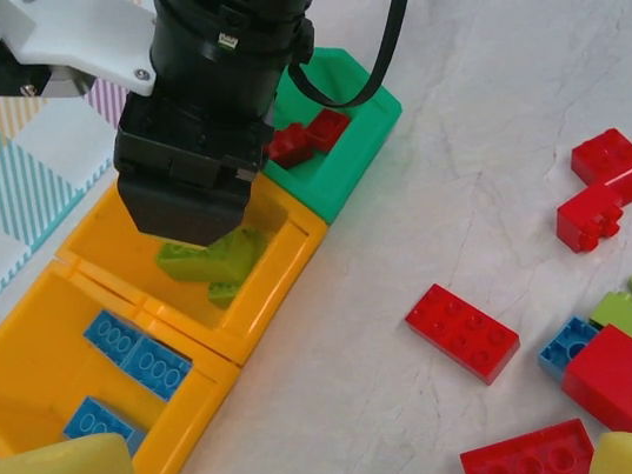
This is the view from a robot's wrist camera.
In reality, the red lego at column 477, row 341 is 1.3 inches wide.
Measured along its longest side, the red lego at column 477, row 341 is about 2.6 inches.
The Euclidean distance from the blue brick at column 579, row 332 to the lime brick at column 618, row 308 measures 1.0 inches.
